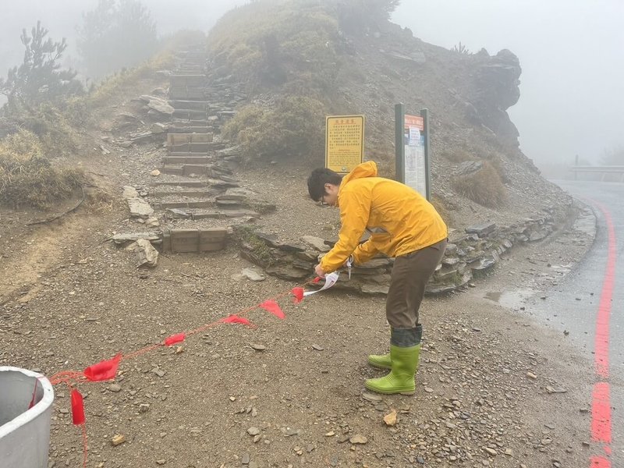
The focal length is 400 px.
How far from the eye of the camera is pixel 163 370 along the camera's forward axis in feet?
11.0

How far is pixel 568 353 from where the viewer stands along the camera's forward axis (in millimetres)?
4043

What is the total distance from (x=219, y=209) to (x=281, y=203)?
3.83 feet

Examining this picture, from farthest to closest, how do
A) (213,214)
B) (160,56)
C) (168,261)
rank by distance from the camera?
(160,56) → (213,214) → (168,261)

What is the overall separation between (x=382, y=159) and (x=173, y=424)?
7848 mm

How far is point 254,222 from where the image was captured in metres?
6.54

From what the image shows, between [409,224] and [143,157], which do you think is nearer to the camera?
[409,224]

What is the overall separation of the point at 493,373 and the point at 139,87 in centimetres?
1525

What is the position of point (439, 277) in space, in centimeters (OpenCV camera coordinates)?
(177, 60, 548)

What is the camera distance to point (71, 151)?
8281mm

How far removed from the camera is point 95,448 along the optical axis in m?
2.57

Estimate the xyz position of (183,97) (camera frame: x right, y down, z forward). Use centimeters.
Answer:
(-437, -464, 1347)

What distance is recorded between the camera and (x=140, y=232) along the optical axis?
5.89 meters

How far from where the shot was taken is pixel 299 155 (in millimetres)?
9586

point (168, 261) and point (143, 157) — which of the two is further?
point (143, 157)

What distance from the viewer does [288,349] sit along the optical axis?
3682mm

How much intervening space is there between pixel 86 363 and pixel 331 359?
2.13m

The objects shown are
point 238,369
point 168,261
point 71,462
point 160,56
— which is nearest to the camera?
point 71,462

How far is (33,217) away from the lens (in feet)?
17.8

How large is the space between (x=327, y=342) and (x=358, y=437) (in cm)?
126

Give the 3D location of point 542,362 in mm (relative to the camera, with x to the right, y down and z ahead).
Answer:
(2224, 1238, 3816)

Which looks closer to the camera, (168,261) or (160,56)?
(168,261)

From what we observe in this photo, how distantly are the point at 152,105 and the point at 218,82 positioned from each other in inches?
123
